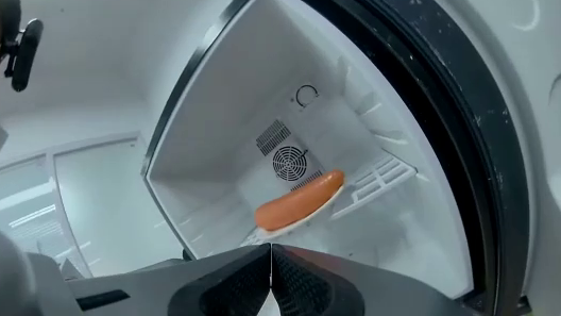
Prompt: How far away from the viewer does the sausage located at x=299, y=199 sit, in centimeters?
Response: 21.9 centimeters.

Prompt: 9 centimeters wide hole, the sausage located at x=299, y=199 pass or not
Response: Yep.

